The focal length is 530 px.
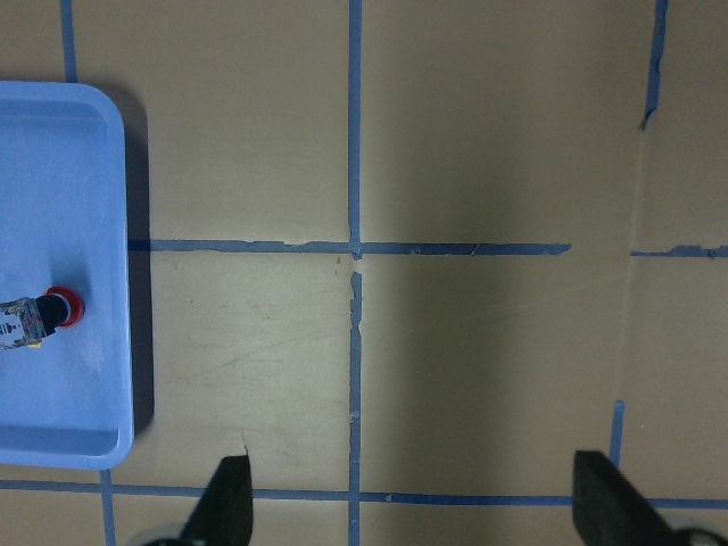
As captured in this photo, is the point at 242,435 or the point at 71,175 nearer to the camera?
the point at 71,175

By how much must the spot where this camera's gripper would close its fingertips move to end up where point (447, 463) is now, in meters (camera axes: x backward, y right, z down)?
(-0.333, 0.062, 0.121)

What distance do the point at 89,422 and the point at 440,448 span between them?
1.085ft

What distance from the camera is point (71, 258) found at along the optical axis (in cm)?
46.7

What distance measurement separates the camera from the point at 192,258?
46.7 cm

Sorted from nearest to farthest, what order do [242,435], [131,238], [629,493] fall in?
[629,493], [131,238], [242,435]

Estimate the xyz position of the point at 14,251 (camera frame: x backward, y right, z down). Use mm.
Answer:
(-468, -317, -18)

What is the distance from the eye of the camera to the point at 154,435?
1.634 ft

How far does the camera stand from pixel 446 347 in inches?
18.65

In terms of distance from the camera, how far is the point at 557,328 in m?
0.467

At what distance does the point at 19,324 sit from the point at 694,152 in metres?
0.566

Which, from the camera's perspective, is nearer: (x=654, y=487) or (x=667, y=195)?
(x=667, y=195)

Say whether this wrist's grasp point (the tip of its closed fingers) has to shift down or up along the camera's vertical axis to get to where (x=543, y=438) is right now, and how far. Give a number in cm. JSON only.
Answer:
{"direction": "down", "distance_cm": 9.5}

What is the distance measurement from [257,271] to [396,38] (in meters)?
0.229

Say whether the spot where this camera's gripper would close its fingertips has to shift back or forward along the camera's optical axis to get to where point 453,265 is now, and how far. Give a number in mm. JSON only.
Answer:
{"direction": "forward", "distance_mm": 300}

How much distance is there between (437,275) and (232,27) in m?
0.269

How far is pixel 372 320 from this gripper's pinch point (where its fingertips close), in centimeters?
31.2

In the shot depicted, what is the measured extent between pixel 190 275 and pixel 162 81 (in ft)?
0.547

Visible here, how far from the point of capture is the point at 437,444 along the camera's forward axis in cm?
49.0

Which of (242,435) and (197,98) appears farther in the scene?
(242,435)

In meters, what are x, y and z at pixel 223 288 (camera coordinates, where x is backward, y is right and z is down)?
(-0.471, -0.130, 0.014)

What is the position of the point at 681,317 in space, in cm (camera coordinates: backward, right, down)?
(-46.2, 27.6, 4.0)

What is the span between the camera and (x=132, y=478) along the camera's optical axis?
1.664ft

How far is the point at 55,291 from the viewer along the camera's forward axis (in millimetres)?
467

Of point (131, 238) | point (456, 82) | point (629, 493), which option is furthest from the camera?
point (131, 238)

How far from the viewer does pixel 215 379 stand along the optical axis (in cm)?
48.6

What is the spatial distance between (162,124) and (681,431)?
53.8cm
